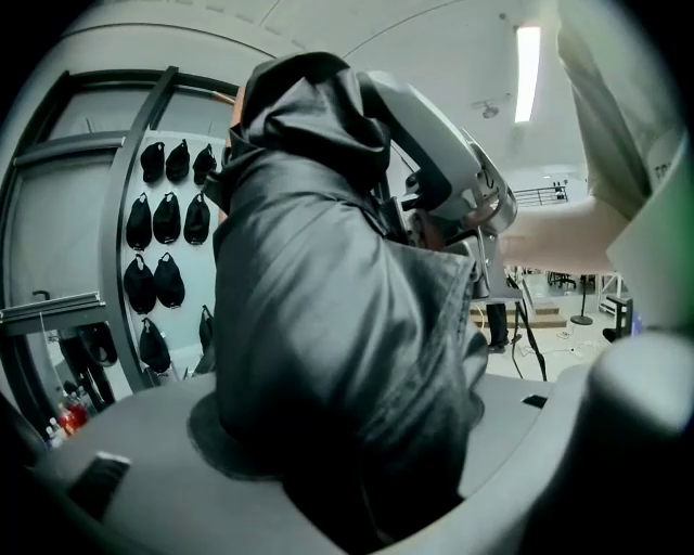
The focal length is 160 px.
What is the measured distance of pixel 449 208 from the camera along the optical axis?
99 mm

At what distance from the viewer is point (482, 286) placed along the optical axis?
9.0 centimetres

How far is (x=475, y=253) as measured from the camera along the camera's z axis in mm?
92

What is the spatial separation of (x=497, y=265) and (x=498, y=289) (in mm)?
17

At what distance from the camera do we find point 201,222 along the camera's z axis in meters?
0.64

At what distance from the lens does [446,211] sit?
103mm

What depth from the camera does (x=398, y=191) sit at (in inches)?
83.23

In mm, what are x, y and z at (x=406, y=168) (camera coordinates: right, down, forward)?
(942, -1708, 2188)

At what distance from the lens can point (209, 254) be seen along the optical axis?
730mm

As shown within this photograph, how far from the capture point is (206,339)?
636 millimetres

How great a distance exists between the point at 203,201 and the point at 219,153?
0.36 metres

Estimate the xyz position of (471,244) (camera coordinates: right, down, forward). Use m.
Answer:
(0.084, -0.022, 0.093)

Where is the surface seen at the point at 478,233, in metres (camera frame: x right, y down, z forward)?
(0.091, -0.031, 0.092)

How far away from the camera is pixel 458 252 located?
0.10 m
